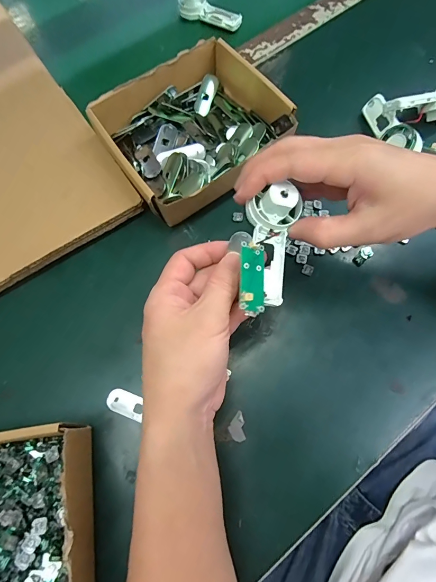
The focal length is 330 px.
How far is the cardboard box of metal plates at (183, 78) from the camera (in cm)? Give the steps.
Edges: (123, 173), (269, 79)
Physical span: about 18.0 cm
Span in the image = sqrt((269 - 123)^2 + (173 - 79)^2) = 174 px
Depth = focal length * physical span / span in the image = 330 * 18.0 / 174 = 34.1 cm
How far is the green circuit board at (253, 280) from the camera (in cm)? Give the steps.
Edges: (252, 244), (251, 317)
Physical span: about 4.9 cm
Span in the image = sqrt((252 - 251)^2 + (317 - 244)^2) = 73 px
Depth = focal length * physical span / span in the image = 330 * 4.9 / 73 = 22.2 cm
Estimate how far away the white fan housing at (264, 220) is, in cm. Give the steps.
Edges: (259, 192), (282, 301)
Physical span: about 8.1 cm
Span in the image = sqrt((282 - 259)^2 + (301 - 192)^2) = 111 px
Depth = focal length * physical span / span in the image = 330 * 8.1 / 111 = 24.1 cm
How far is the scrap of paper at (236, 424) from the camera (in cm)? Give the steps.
Edges: (238, 410), (241, 442)
Physical span: about 2.7 cm
Span in the image = sqrt((241 - 238)^2 + (442 - 410)^2) = 32 px
Depth = focal length * physical span / span in the image = 330 * 2.7 / 32 = 27.8 cm
